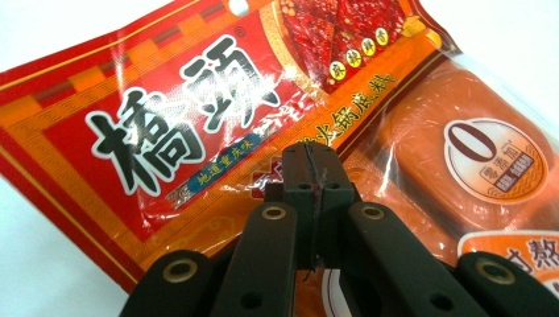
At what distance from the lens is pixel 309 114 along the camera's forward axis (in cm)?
13.6

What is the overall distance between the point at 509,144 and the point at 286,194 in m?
0.121

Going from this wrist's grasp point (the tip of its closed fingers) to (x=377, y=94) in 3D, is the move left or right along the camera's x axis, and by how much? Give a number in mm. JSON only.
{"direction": "right", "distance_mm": 38}

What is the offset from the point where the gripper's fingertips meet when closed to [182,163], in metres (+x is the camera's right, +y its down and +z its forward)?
(-0.052, -0.005, 0.009)

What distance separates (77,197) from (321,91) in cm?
11.4

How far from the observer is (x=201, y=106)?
12.9cm

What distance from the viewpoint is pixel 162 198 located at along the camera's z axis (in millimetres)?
117

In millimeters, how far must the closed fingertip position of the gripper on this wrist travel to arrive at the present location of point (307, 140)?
20

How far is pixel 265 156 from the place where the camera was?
12.6cm

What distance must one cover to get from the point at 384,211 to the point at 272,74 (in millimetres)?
89

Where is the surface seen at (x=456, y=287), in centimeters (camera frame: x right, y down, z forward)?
(3.1, 2.2, 4.9)

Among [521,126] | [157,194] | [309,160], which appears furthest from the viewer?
[521,126]

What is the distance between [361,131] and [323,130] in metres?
0.019

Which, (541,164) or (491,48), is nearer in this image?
(541,164)

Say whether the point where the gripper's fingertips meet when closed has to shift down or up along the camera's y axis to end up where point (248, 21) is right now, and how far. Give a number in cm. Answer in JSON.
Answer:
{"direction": "up", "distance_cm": 7.4}

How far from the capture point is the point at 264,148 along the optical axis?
0.128 meters

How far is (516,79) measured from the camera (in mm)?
150

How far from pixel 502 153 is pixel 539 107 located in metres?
0.038

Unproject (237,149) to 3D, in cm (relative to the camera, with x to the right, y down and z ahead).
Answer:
(-1.8, -0.4, 12.7)

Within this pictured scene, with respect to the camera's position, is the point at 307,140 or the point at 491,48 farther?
the point at 491,48

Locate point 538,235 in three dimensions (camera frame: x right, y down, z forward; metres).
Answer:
(0.109, 0.032, 0.119)

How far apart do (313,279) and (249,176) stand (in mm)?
49

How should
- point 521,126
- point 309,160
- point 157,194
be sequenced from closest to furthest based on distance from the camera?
point 309,160 < point 157,194 < point 521,126

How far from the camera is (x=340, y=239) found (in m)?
0.077

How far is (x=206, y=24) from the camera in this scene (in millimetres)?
139

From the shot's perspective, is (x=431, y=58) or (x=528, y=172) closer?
(x=528, y=172)

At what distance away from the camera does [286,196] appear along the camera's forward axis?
0.258 ft
